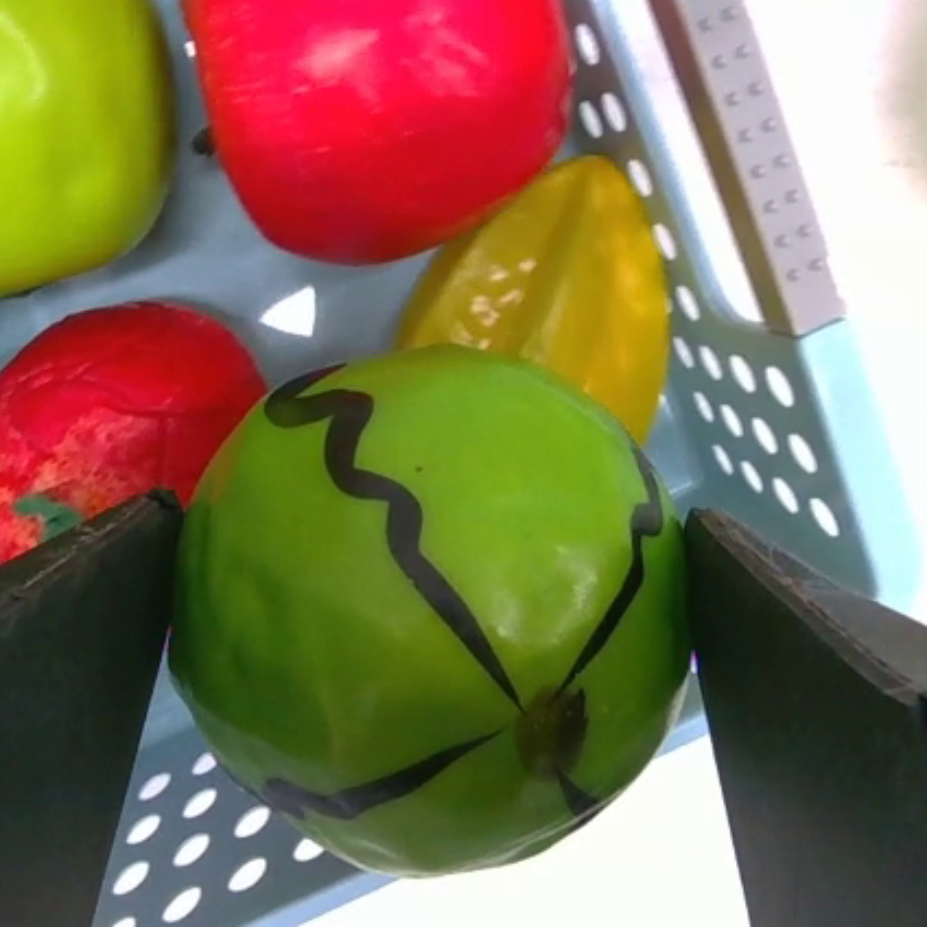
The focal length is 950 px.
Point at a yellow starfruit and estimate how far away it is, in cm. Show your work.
Position in the image: (543, 294)
Edge pixels: (462, 238), (670, 318)
Size in the image = √((670 - 462)² + (318 - 238)²) = 223 px
Physical size ≈ 4.6 cm
Depth = focal length · physical size / size in the image = 950 · 4.6 / 223 = 19.6 cm
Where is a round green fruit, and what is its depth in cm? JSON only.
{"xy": [427, 532], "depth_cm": 11.3}
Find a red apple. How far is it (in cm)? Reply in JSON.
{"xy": [370, 53], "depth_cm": 15.6}
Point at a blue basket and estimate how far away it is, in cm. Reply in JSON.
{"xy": [731, 162], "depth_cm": 15.9}
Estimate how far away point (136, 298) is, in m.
0.23
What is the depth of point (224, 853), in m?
0.20
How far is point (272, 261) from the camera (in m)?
0.23
